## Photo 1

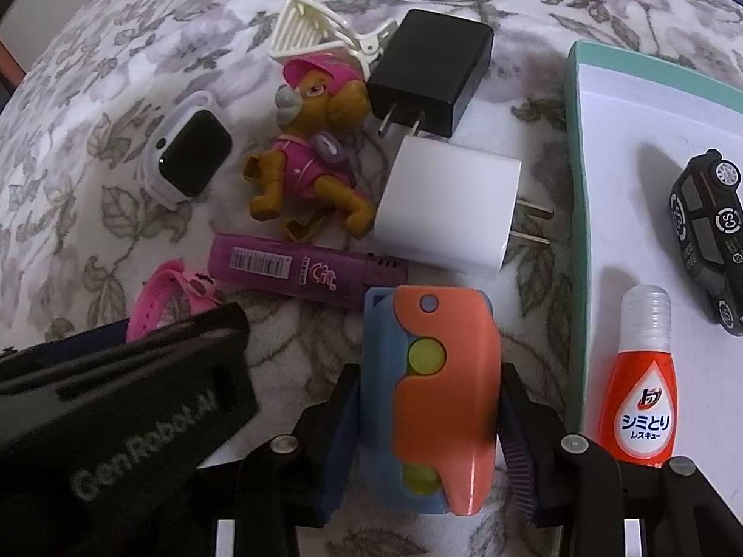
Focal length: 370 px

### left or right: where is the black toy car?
right

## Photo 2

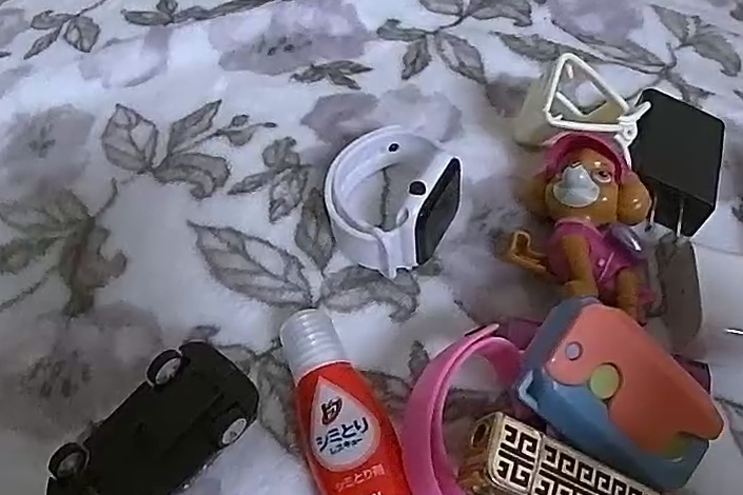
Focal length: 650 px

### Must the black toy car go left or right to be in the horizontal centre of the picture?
right

